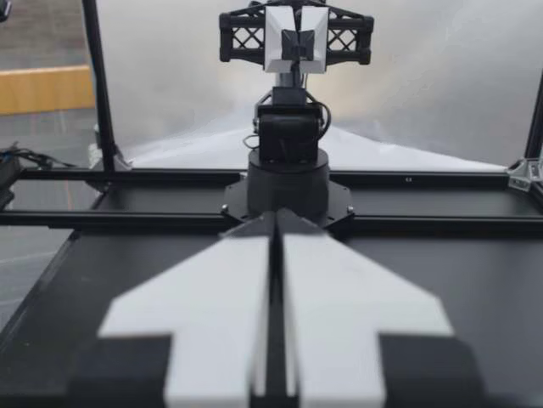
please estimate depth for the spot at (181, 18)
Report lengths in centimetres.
93.5 centimetres
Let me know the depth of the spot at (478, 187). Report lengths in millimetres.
884 millimetres
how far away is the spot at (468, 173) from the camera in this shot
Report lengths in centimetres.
89.4 centimetres
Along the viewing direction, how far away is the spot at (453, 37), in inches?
36.0 inches
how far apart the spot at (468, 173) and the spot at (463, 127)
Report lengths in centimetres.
12.5 centimetres
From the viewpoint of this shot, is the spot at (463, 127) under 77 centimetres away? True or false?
False
